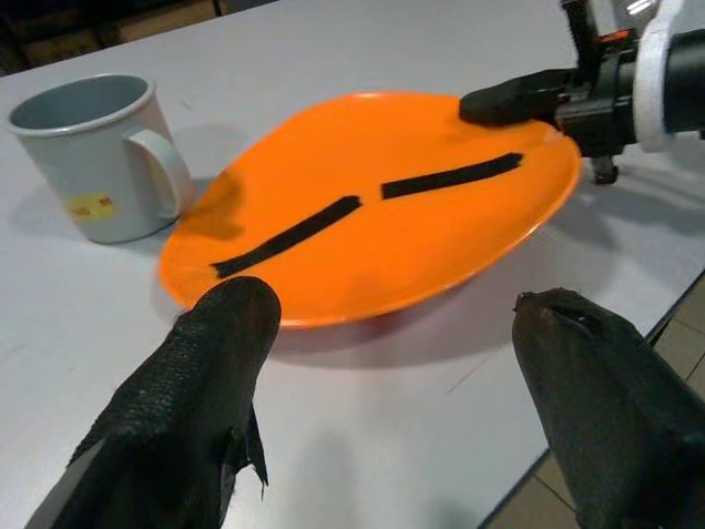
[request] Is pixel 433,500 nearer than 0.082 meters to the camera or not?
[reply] Nope.
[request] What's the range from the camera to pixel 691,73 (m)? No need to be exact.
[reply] 0.20 meters.
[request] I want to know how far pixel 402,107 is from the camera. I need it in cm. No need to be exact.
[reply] 32 centimeters.
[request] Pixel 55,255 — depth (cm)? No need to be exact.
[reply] 29 centimeters.
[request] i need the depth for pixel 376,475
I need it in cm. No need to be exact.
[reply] 17 centimeters.
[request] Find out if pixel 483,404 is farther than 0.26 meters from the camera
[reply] Nope.
